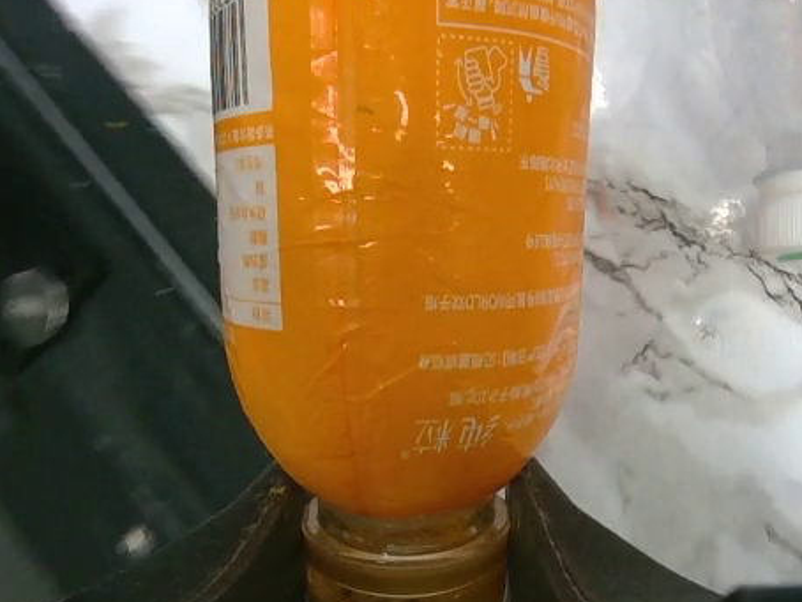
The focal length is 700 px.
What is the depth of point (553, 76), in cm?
10.2
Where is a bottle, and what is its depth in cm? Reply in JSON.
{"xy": [401, 214], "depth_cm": 9.6}
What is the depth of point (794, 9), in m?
0.188
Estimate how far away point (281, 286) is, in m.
0.102
